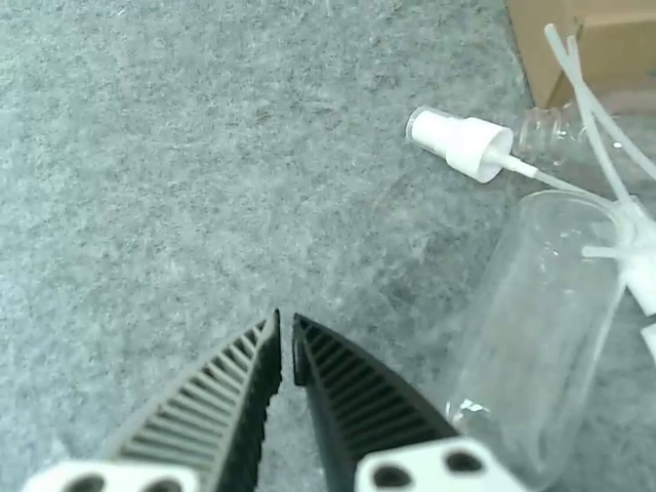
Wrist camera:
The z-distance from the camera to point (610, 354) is 164 mm.
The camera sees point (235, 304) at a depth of 193 mm.
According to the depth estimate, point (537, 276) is 178 mm from the camera.
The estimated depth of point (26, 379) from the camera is 192 mm.
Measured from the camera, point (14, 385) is 191 mm away.
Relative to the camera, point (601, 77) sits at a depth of 184 mm.
